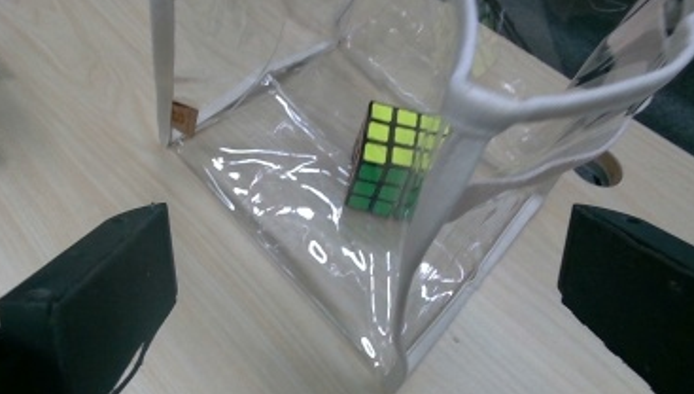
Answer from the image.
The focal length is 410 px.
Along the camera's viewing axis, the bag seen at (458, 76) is 10.2 cm out.
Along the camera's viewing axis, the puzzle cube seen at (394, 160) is 26.7 cm out.
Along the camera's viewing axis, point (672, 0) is 17.7 cm out.
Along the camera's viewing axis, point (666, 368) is 7.0 cm out.
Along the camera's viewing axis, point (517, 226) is 32.6 cm out.
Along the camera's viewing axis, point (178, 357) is 24.5 cm out.
